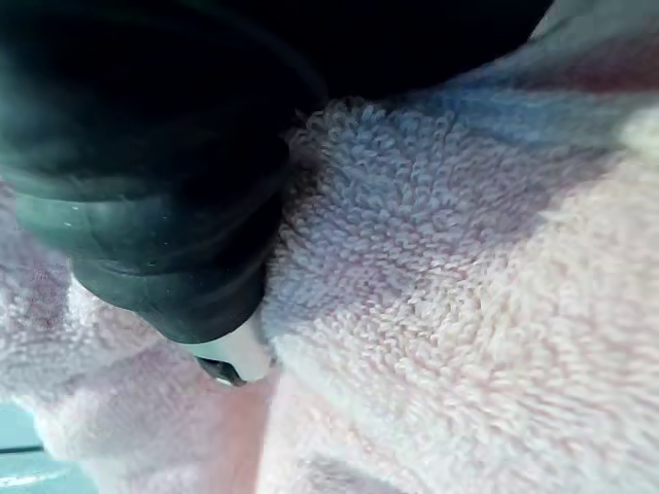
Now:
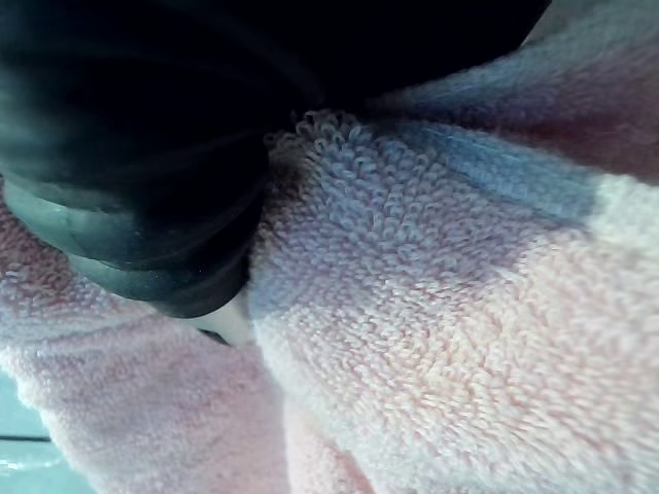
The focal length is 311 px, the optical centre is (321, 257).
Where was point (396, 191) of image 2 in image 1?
moved
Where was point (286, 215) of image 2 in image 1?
moved
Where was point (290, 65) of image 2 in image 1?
on the gripper
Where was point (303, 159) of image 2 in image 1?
moved
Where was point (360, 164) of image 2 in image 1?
moved
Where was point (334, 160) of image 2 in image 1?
moved
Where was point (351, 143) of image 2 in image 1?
moved
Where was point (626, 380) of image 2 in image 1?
out of view
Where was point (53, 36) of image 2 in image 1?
on the gripper
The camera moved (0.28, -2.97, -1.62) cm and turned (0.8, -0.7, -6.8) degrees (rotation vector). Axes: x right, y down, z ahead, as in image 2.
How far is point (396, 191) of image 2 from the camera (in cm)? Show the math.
Same point in image 1: it moved, so can't triangulate
Estimated depth ≈ 5.8 cm
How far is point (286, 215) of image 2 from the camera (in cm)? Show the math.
Same point in image 1: it moved, so can't triangulate
Estimated depth ≈ 6.2 cm
